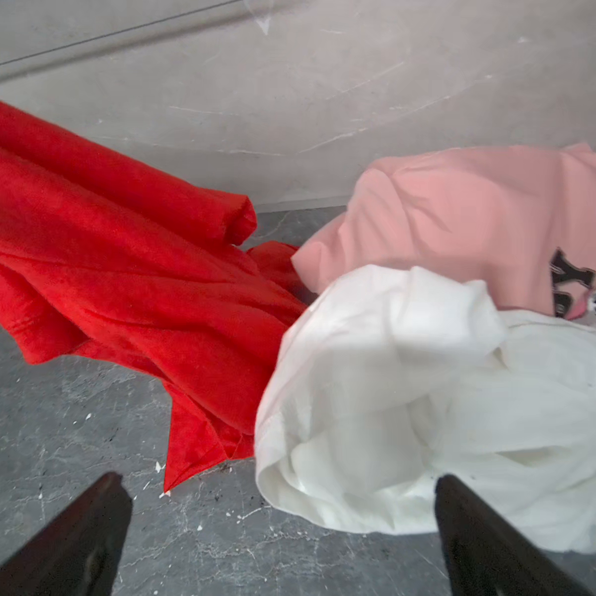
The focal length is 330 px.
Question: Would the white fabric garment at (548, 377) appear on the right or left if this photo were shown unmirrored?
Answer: right

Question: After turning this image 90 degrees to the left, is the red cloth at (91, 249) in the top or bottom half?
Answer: bottom

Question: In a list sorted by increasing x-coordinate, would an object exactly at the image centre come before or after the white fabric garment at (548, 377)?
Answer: before

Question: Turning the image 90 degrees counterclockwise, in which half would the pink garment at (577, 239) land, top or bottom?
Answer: top

